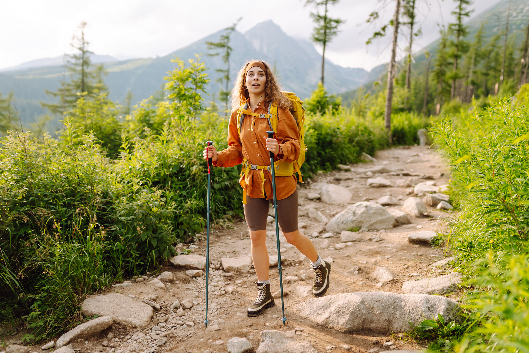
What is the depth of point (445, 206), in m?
5.598
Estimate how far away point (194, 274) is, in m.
4.246
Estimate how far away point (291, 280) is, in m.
4.016
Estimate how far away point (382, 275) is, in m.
3.713
